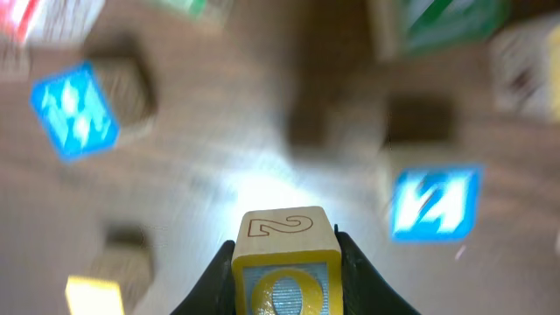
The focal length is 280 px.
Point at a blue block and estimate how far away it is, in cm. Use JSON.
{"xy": [71, 105], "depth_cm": 11.3}
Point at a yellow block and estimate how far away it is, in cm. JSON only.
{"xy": [94, 298], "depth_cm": 14.9}
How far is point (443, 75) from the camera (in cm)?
12.0
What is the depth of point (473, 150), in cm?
12.9
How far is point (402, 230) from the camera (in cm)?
11.3
